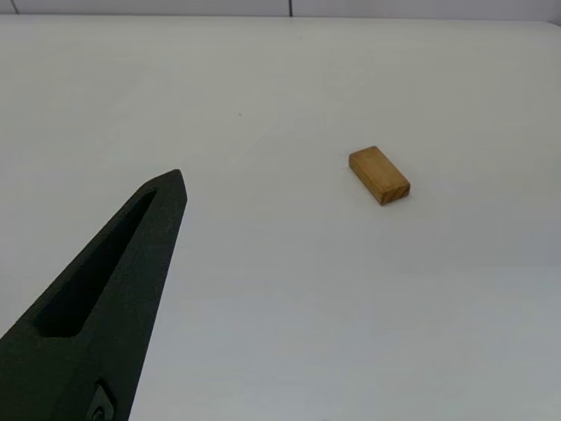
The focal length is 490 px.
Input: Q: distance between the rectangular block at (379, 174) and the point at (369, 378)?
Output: 18.1 cm or so.
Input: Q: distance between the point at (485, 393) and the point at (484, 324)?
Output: 5.1 cm or so.
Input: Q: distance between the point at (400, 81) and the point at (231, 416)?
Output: 41.2 cm or so.
